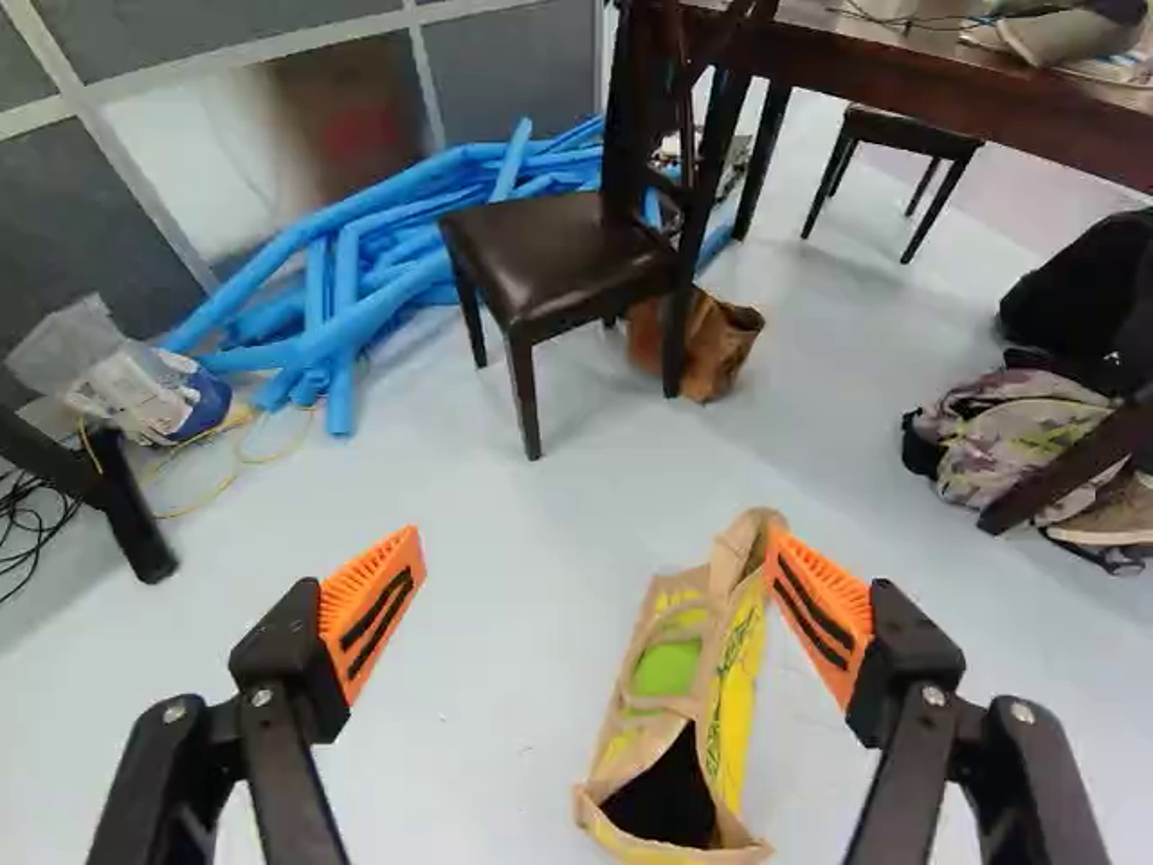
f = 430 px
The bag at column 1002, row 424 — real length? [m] approx. 0.349 metres
